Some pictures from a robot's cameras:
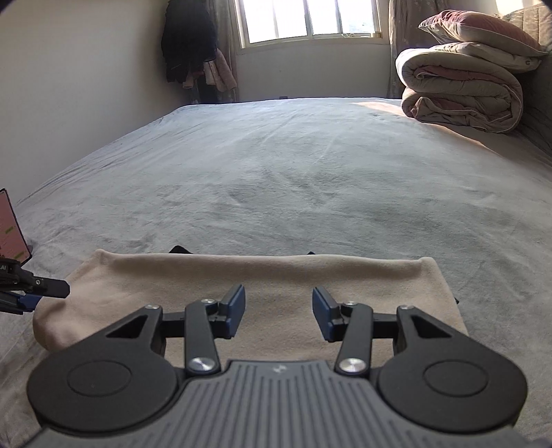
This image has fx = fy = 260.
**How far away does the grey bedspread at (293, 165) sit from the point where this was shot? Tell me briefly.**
Somewhere near 19 inches.

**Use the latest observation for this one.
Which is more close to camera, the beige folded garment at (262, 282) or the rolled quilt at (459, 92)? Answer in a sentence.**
That would be the beige folded garment.

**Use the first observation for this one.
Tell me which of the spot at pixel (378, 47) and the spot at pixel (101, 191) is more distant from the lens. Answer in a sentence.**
The spot at pixel (378, 47) is the farther one.

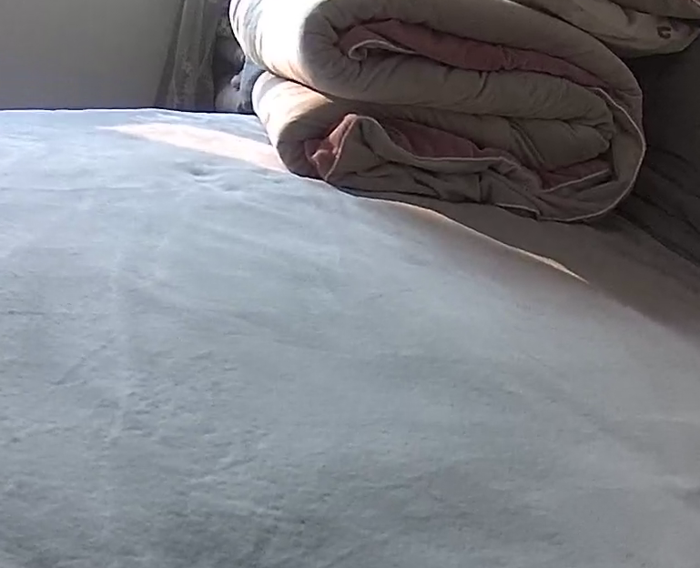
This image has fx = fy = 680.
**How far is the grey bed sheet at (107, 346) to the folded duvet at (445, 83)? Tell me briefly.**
Looks like 24 inches.

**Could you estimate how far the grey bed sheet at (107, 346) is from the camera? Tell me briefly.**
Estimated at 13 inches.

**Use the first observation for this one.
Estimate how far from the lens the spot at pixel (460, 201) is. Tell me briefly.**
About 13 inches.

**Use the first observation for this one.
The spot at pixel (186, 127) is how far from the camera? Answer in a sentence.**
It's about 41 inches away.

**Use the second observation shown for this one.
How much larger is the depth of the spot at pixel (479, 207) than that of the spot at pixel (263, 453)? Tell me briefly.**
Around 22 inches, I think.

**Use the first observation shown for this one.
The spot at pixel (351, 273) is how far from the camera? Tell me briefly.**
8 inches, roughly.

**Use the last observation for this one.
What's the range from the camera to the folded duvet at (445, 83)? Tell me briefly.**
Close to 32 inches.

